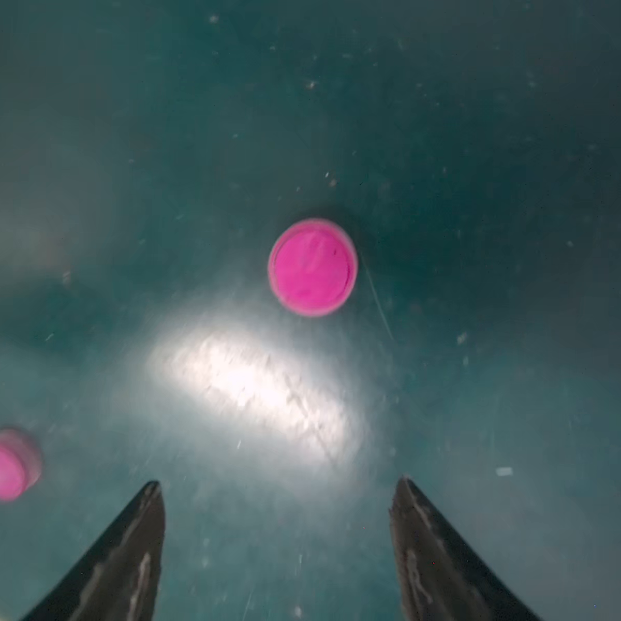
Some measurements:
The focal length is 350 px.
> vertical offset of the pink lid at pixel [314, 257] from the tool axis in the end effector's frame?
Up: 5cm.
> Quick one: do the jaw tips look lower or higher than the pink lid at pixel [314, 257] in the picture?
Lower.
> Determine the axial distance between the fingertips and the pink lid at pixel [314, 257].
Around 6cm.
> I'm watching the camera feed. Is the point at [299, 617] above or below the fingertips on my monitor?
Below.
